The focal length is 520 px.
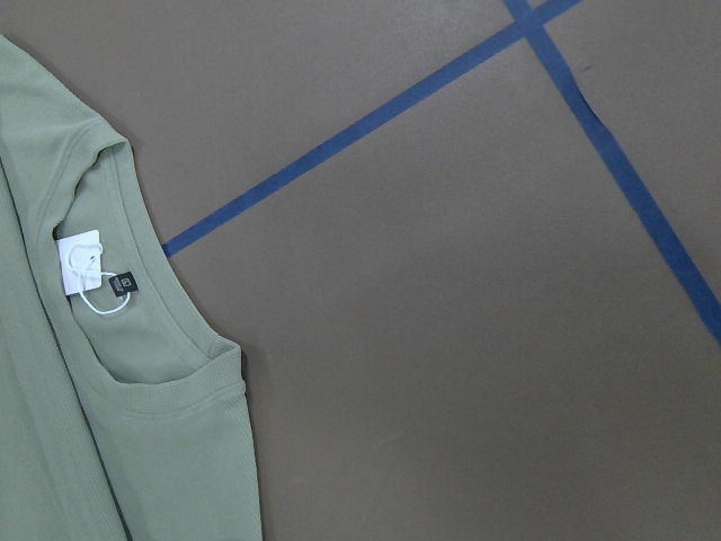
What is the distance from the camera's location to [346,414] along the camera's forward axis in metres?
0.28

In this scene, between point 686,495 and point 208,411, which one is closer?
point 686,495

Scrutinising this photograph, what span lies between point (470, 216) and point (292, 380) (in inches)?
5.23

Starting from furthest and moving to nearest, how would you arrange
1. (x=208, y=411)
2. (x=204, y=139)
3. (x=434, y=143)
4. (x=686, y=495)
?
(x=204, y=139)
(x=208, y=411)
(x=434, y=143)
(x=686, y=495)

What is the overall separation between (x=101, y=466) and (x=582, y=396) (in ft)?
0.95

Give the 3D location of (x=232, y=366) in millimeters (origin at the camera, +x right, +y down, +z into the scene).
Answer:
(-74, 56, 300)

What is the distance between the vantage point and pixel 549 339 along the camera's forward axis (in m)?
0.25

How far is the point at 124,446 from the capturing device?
32.4 centimetres

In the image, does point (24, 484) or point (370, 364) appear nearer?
point (370, 364)

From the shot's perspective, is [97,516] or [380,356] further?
[97,516]

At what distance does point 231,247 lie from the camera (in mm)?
315

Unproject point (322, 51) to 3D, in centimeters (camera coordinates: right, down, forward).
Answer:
(-2.3, -13.0, 31.1)

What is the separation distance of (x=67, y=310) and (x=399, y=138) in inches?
9.71

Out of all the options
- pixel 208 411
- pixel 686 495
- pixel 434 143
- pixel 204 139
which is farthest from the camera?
pixel 204 139

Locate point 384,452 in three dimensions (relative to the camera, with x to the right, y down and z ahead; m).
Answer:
(0.012, 0.096, 0.271)

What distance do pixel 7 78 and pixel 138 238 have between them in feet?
0.61

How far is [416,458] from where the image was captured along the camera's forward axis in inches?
10.45

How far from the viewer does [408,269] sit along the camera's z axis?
28.0 cm

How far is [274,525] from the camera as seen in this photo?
0.29 metres

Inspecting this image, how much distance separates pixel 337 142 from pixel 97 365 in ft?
0.68

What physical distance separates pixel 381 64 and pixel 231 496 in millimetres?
261

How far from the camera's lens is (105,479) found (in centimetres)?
32.7

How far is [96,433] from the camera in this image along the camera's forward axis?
333 millimetres
